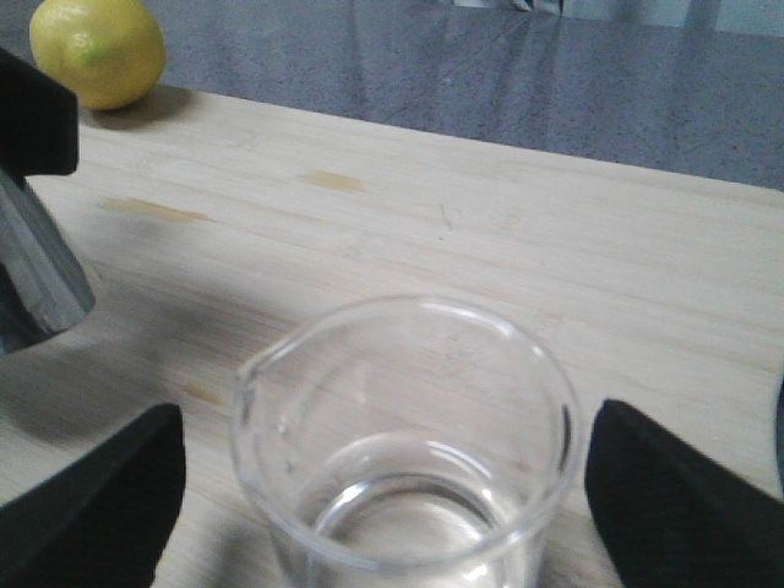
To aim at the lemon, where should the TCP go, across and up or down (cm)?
left by 14.3 cm / up by 7.3 cm
